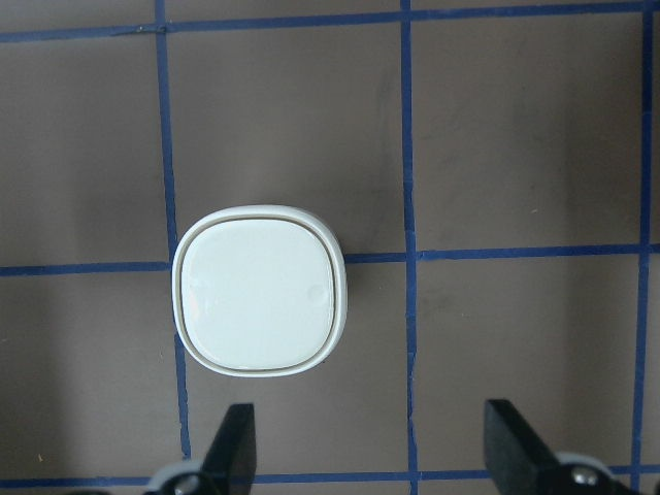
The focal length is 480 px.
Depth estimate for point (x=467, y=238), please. 0.483 m.
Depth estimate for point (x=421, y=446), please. 0.508 m.
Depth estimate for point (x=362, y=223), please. 0.484 m.
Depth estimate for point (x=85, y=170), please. 0.481 m.
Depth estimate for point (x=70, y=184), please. 0.483 m.
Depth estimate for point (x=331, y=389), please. 0.503 m.
